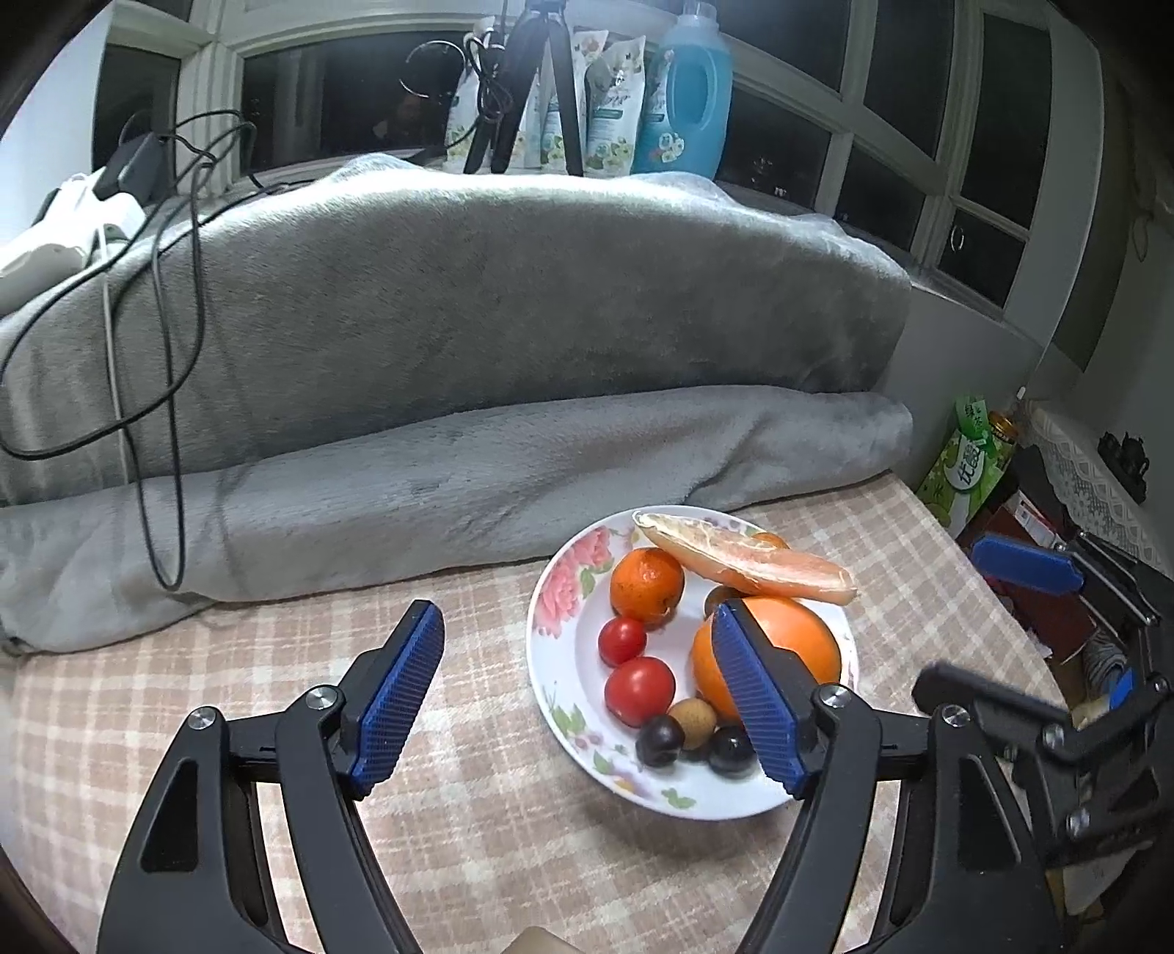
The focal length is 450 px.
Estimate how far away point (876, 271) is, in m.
0.287
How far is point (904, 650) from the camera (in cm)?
24.3
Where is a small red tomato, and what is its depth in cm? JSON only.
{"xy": [642, 690], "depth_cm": 18.7}
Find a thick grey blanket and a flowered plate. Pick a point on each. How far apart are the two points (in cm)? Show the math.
Thick grey blanket: at (499, 485), depth: about 24.4 cm
Flowered plate: at (569, 604), depth: about 22.4 cm
Difference across the image: about 7.2 cm
Depth difference = 24.4 - 22.4 = 2.0 cm
Straight-line distance = sqrt(difference across the image^2 + depth difference^2) = sqrt(7.2^2 + 2.0^2) = 7.5 cm
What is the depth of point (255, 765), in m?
0.056
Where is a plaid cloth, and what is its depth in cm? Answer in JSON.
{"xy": [491, 833], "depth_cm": 15.5}
